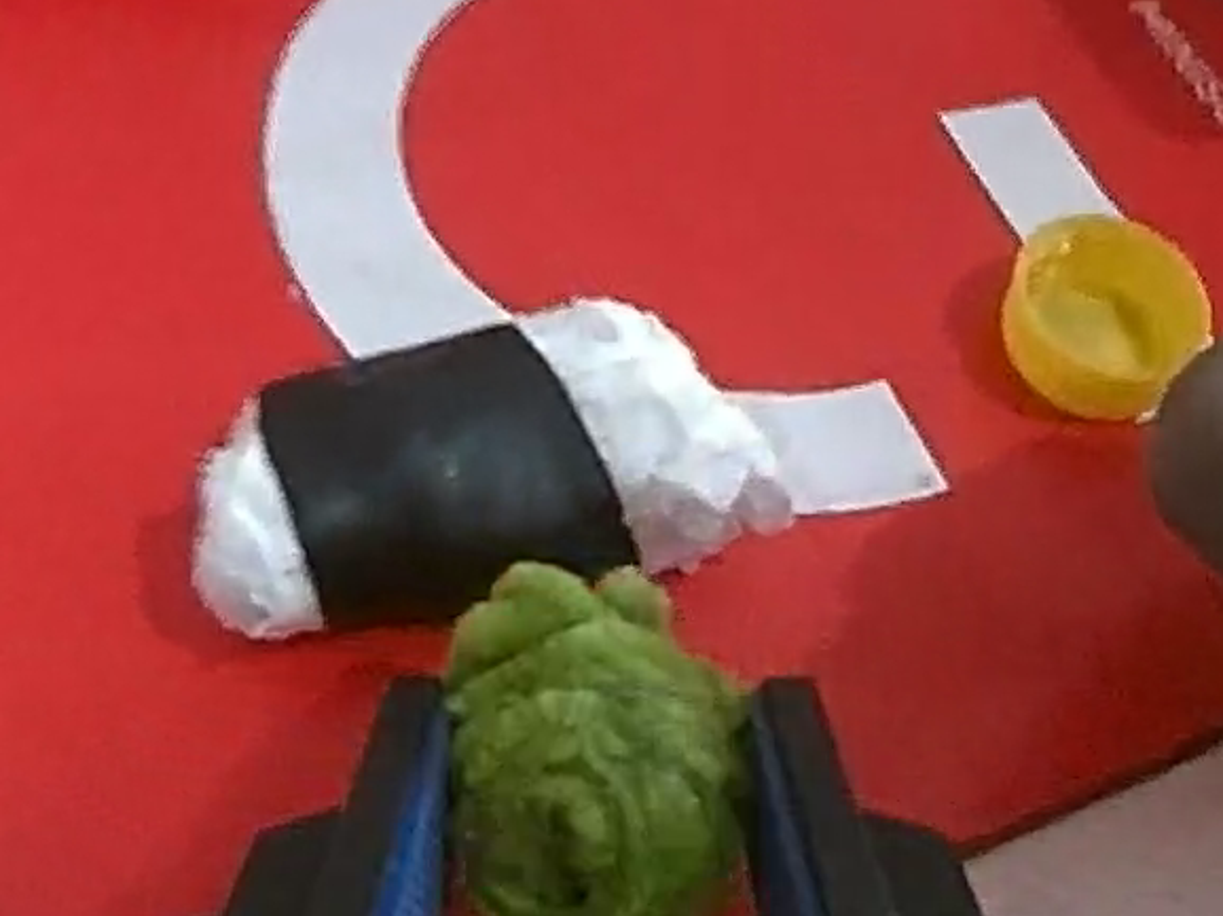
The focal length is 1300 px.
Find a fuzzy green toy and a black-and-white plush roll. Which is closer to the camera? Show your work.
Fuzzy green toy: at (601, 838), depth: about 9.6 cm
Black-and-white plush roll: at (367, 493), depth: about 13.4 cm
Compare the depths: 9.6 < 13.4
Answer: fuzzy green toy
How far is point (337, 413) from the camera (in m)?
0.139
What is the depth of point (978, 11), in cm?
22.4
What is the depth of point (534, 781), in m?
0.100
